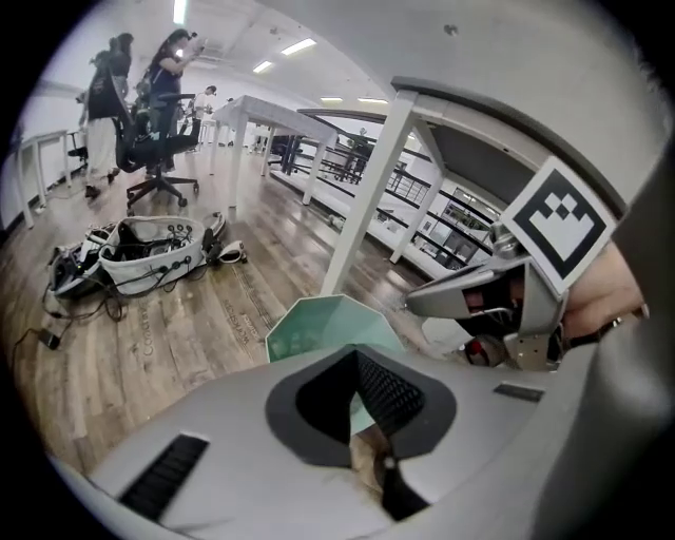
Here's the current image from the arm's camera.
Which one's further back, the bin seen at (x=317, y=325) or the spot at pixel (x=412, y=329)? the spot at pixel (x=412, y=329)
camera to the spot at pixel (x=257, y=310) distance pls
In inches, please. roughly 19.3 inches
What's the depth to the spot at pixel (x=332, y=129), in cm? roughly 104.2 centimetres
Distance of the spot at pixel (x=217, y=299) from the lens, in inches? roughly 17.9 inches
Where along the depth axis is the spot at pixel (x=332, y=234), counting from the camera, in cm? roughly 111.0 centimetres
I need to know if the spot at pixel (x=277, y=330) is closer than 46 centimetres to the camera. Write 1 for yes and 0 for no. 1
